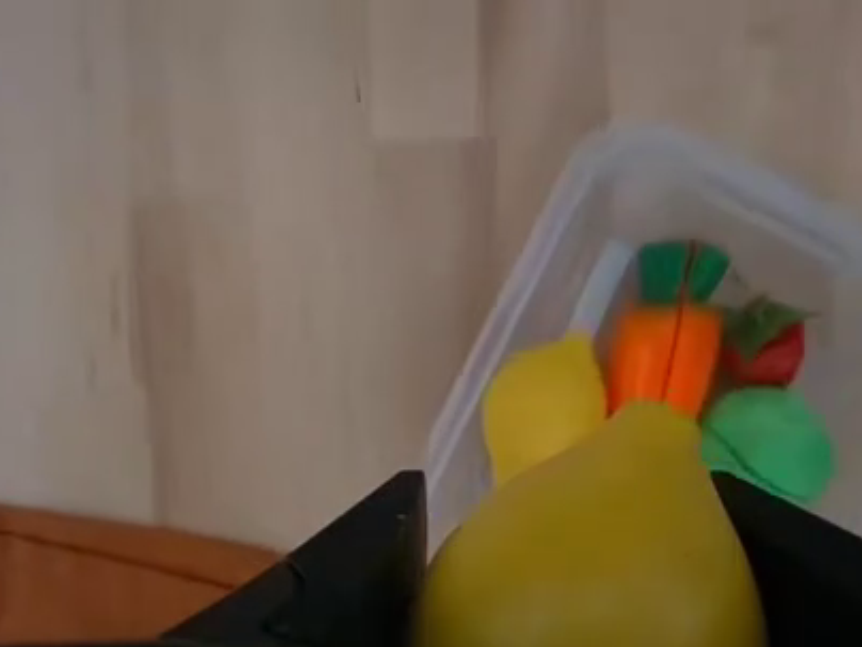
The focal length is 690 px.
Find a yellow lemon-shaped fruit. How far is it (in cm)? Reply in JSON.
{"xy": [589, 639], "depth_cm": 6.8}
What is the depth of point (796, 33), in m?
0.275
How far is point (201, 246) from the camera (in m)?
0.267
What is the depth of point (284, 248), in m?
0.269
